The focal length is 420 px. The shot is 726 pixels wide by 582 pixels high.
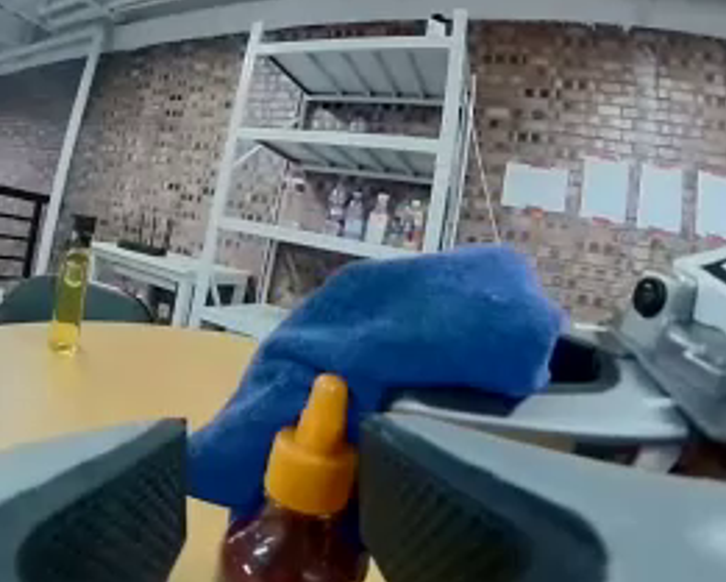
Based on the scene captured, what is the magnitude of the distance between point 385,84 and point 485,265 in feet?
7.072

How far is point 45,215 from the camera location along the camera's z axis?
117.01 inches

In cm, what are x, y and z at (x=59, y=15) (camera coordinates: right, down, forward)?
(-270.7, -247.9, 265.4)

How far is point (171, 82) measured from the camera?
2635mm

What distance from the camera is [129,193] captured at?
2736 mm

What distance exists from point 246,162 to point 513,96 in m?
1.577

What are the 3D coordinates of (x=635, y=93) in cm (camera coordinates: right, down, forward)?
(138.5, -90.5, 181.3)

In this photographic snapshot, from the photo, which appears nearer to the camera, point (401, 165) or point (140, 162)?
point (401, 165)

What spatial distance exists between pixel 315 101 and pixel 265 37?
0.683 metres

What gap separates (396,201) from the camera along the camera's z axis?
85.78 inches

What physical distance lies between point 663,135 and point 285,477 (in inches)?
92.43

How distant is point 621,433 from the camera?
12.8 centimetres

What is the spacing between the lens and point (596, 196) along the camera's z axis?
6.234 feet

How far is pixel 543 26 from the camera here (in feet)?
6.301

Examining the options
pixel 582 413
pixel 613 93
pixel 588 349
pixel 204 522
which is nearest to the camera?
pixel 582 413

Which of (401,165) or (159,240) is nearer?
(401,165)

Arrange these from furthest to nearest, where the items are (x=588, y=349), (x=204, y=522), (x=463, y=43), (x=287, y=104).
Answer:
(x=287, y=104)
(x=463, y=43)
(x=204, y=522)
(x=588, y=349)

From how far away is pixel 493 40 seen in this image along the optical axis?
2.004m

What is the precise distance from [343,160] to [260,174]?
0.630 meters

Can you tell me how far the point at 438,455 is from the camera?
0.289 feet

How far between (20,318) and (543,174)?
7.077ft

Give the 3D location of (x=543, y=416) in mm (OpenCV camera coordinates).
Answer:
(59, 41, 136)

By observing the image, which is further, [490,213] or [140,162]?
[140,162]
